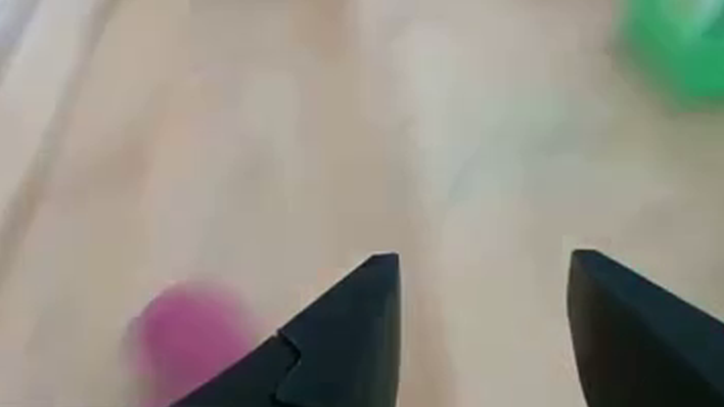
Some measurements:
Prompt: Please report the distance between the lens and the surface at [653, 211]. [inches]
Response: Roughly 13.2 inches.

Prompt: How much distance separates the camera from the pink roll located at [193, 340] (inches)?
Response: Roughly 9.3 inches.

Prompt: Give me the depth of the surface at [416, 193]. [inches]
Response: Roughly 13.4 inches.

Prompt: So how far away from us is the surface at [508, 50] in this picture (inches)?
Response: Roughly 17.1 inches.

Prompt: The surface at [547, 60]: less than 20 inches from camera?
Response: Yes.

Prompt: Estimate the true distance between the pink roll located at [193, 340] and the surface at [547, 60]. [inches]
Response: Roughly 11.9 inches.

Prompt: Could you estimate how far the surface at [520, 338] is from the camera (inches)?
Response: Roughly 11.1 inches.

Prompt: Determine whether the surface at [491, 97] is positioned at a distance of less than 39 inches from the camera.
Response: Yes.

